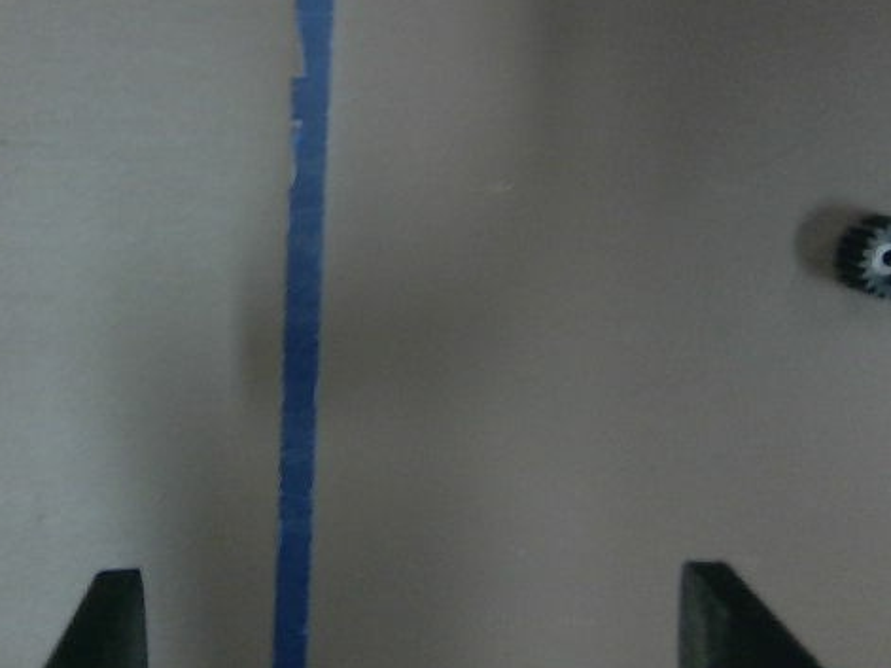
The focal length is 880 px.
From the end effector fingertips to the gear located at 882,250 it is 167 millimeters.
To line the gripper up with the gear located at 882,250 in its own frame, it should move 134 millimeters right and 53 millimeters up.
